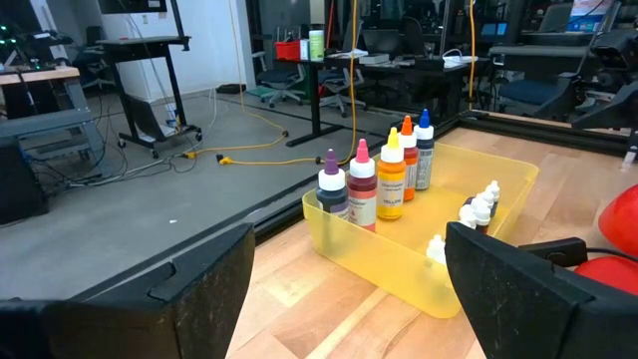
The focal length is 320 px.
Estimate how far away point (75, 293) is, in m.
1.493
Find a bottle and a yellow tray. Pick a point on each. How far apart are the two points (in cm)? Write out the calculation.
Bottle: pixel (391, 171), depth ≈ 39.2 cm
Yellow tray: pixel (382, 254), depth ≈ 30.2 cm
Difference across the image ≈ 8.6 cm
Depth difference = 39.2 - 30.2 = 9.0 cm
Straight-line distance = √(difference across the image² + depth difference²) = √(8.6² + 9.0²) = 12.4 cm
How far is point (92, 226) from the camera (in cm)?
198.5
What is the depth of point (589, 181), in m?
0.505
